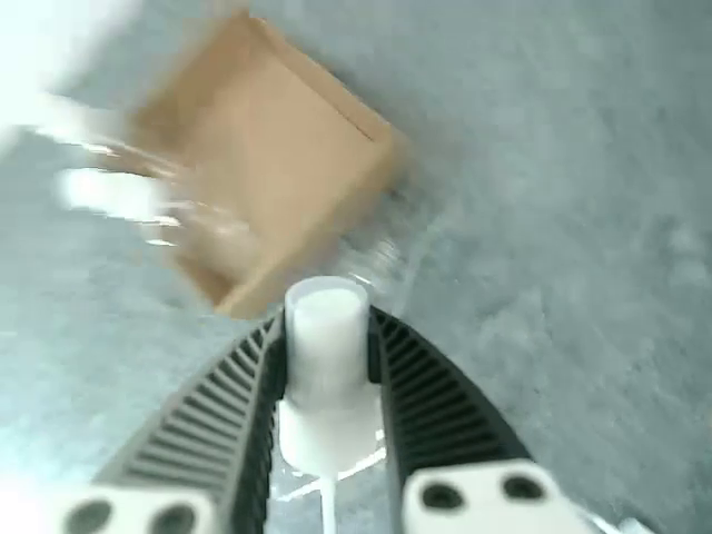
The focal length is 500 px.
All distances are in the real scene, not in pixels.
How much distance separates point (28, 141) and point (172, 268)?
20.5 centimetres

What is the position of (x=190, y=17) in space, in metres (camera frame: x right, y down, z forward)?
(-0.146, -0.226, 0.451)

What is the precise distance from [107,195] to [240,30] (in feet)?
0.607

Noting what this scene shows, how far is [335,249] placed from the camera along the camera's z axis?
360mm

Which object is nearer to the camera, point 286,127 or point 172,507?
point 172,507

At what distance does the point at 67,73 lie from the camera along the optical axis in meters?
0.444

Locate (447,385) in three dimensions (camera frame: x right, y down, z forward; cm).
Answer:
(1.9, 2.4, 10.3)

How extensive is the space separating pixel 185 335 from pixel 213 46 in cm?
21.0

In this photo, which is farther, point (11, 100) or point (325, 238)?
point (11, 100)

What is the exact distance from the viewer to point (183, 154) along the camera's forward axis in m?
0.411

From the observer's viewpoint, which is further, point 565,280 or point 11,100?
point 11,100

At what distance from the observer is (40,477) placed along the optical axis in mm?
369

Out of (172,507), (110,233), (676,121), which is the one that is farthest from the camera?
(110,233)

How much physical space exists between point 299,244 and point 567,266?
17.2 centimetres

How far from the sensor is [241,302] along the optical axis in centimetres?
31.3

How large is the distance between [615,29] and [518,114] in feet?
0.298

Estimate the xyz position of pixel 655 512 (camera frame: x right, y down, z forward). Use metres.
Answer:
(0.166, 0.134, 0.276)

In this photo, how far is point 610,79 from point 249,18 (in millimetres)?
258

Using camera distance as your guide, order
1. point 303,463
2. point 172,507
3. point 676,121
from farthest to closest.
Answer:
point 676,121
point 303,463
point 172,507

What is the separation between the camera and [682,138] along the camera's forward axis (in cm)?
32.7

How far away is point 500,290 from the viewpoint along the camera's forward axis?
0.329m

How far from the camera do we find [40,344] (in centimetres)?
39.9

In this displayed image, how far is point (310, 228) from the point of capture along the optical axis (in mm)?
309
